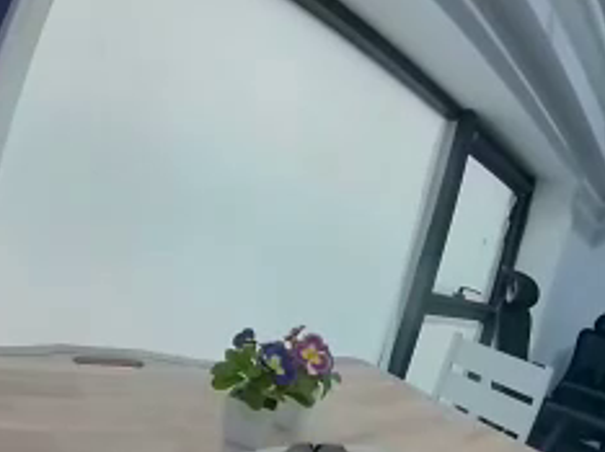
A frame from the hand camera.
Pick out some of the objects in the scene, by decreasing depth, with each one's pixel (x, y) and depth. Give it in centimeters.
- black office chair: [513, 329], 146.0 cm
- white chair: [508, 393], 116.3 cm
- potted purple flower: [272, 388], 46.1 cm

